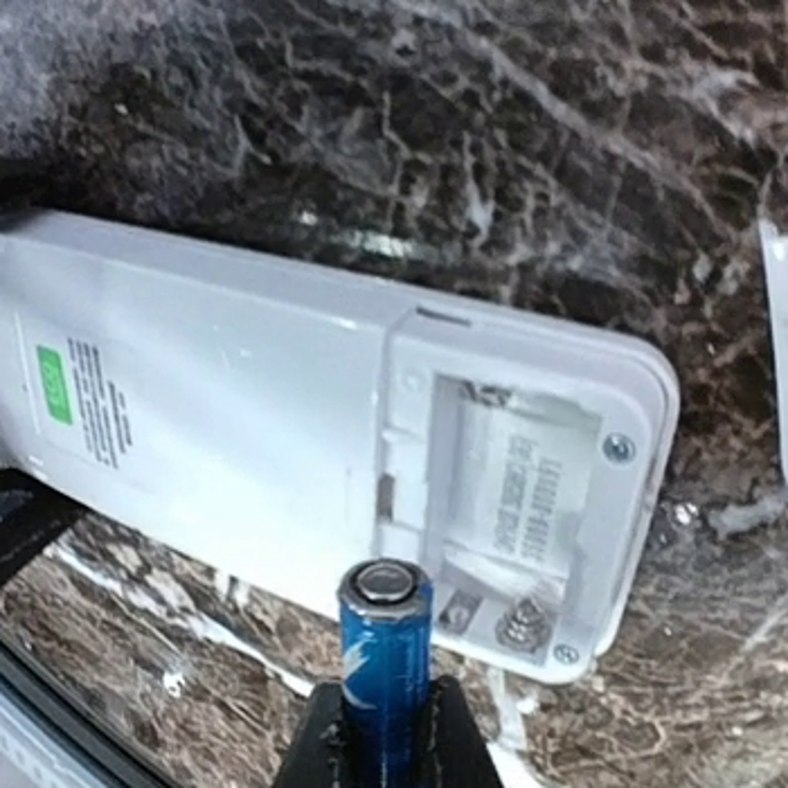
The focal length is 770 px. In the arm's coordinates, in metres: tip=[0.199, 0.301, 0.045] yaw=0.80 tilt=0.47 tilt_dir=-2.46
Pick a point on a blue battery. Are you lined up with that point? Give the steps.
Blue battery: pixel (383, 676)
Spot straight below the gripper: (446, 613)
Error right in the picture ≈ 0.005 m, after correcting for the viewing angle (in raw pixels, the point is left of the landing spot)
Error up in the picture ≈ 0.018 m, after correcting for the viewing angle (in raw pixels, the point is below the landing spot)
Picture right, in the arm's axes = (cos(yaw), sin(yaw)) = (cos(0.80), sin(0.80)) = (0.697, 0.717)
Picture up, in the arm's axes = (-sin(yaw), cos(yaw)) = (-0.717, 0.697)
Move = error right × picture right + error up × picture up = 0.005 × (0.697, 0.717) + 0.018 × (-0.717, 0.697) = (-0.009, 0.016) m
New position = tip + move = (0.199, 0.301) + (-0.009, 0.016) = (0.190, 0.317) m
Length of the move = √((-0.009)² + 0.016²) = 0.018 m
Lined up (within 0.02 m)? 0.018 < 0.02, so yes
